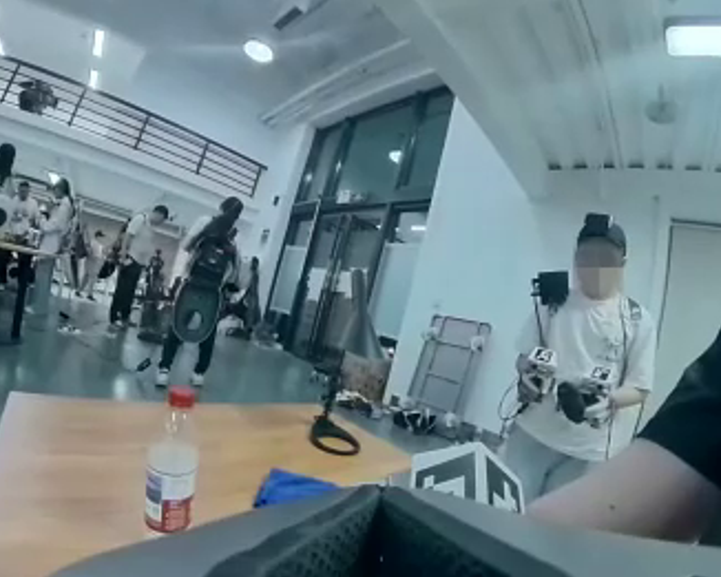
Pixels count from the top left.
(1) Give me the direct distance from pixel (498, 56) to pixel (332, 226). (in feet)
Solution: 11.6 ft
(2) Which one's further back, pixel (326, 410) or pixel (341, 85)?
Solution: pixel (341, 85)
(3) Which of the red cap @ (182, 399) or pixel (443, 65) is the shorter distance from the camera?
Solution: the red cap @ (182, 399)
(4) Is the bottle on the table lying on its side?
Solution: No, the bottle is standing upright.
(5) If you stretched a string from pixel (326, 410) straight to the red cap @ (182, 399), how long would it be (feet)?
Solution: 2.3 ft
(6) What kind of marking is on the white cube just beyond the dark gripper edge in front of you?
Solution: Black square marker patterns
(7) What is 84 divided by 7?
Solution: 12
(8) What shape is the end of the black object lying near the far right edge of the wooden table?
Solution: It is a round, open ring.
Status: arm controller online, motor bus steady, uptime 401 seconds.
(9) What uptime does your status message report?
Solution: 401 seconds
